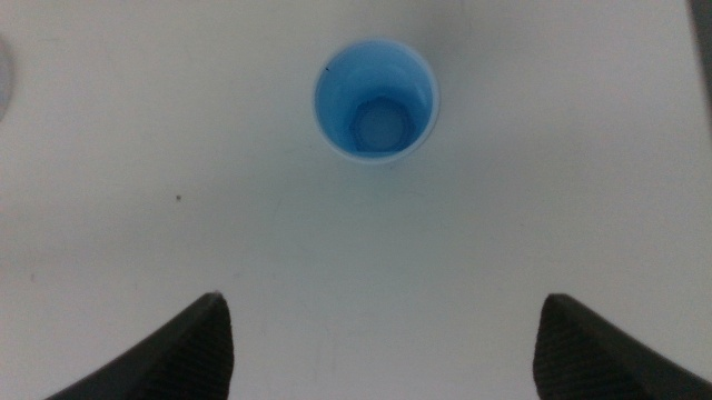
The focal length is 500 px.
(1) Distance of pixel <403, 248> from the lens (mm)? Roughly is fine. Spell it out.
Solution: Three hundred forty-six millimetres
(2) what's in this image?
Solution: A blue cup seen from above on a pale, flat surface, with two dark gripper fingers at the bottom of the frame.
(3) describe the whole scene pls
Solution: The camera looks down at a mostly bare, light-coloured surface with a blue cup near the top centre. Two dark gripper fingers poke in at the bottom left and bottom right. A grey rounded shape is cut off at the left edge, and there's a dark strip at the top right.
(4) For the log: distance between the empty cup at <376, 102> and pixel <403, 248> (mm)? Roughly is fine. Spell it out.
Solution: One hundred two millimetres
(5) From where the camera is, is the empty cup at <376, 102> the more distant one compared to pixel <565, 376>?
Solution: Yes
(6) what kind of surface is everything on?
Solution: It's a plain, pale grey-white flat surface with a few small specks.
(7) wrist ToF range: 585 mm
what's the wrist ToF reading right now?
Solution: 585 mm
